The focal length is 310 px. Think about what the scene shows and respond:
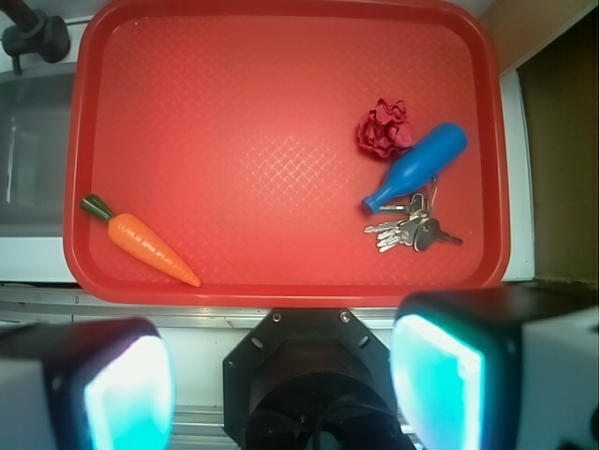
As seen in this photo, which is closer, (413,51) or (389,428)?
(389,428)

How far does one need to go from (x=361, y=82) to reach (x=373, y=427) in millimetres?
292

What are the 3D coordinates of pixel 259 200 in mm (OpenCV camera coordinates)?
(-24, -27, 291)

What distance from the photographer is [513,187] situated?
303 millimetres

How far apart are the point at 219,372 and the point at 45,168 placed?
261 mm

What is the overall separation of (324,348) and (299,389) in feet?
0.179

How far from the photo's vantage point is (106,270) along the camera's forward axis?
282mm

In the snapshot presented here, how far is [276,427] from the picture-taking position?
0.648 feet

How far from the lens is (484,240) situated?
29.5 centimetres

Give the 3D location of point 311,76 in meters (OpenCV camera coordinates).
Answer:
(0.026, -0.150, 0.298)

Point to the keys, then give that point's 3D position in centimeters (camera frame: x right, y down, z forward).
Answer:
(407,231), at (11.6, 0.2, 29.1)

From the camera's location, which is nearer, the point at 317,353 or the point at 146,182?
the point at 317,353

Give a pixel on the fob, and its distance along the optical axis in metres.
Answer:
(426, 234), 0.291 metres

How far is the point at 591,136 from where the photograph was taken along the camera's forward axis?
23.3cm

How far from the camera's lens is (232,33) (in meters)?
0.298

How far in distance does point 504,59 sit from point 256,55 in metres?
0.247

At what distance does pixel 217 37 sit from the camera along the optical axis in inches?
11.70

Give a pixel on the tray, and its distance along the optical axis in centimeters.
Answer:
(263,141), 29.4 centimeters

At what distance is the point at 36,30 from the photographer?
262 mm
